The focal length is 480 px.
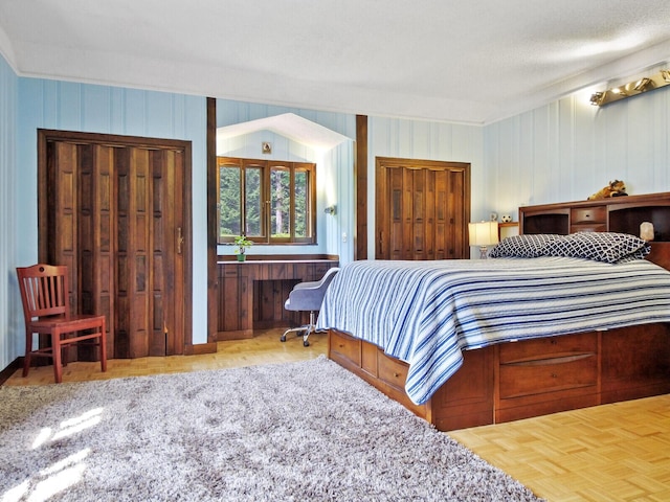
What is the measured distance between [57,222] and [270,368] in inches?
88.5

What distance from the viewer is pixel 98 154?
4211 millimetres

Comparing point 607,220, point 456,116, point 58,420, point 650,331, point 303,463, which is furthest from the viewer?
point 456,116

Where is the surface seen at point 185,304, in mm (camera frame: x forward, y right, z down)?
(4469, -1402, 507)

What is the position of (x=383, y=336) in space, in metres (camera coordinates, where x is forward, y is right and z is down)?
(2.84, 0.29, 0.51)

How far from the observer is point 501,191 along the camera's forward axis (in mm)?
5469

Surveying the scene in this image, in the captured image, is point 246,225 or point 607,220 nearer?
point 607,220

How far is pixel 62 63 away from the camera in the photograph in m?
4.00

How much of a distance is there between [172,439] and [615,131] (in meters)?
4.15

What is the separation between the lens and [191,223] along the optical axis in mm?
4488

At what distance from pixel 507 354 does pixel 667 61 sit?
2.78 m

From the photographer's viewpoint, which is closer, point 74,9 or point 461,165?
point 74,9

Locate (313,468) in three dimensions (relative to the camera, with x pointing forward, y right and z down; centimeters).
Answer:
(203, -9, 93)

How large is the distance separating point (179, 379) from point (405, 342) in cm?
184

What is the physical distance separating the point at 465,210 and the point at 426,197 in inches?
21.2

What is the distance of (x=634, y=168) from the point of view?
3.90 metres

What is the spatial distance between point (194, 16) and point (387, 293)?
2.35 m

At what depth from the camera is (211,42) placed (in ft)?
12.4

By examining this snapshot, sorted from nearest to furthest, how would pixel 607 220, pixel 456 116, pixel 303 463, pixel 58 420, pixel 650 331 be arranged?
1. pixel 303 463
2. pixel 58 420
3. pixel 650 331
4. pixel 607 220
5. pixel 456 116

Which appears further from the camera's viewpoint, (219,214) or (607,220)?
(219,214)

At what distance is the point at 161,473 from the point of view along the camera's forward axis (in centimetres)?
197

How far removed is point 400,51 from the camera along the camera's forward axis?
3.96 meters

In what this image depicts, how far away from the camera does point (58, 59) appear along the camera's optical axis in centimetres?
398
